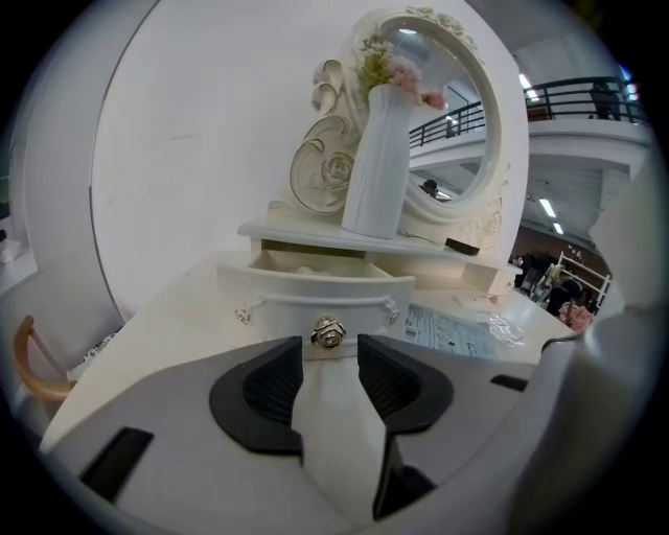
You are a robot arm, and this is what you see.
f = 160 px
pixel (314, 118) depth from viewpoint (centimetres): 21
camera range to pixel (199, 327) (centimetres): 13
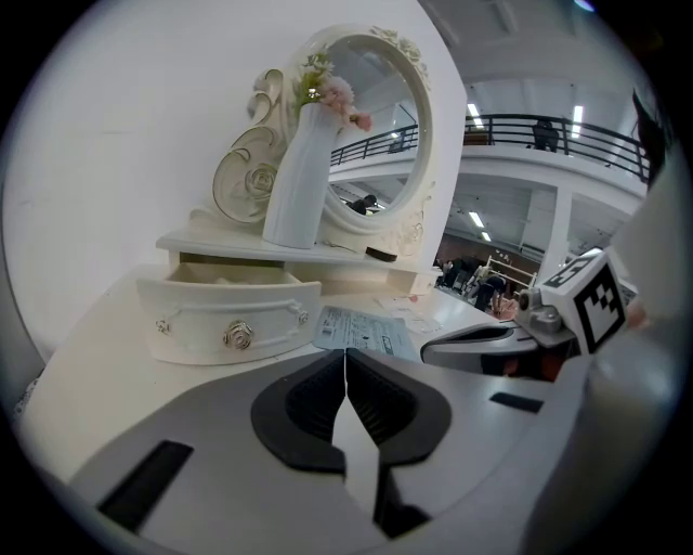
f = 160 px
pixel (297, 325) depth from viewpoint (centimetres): 16
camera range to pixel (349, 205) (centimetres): 38
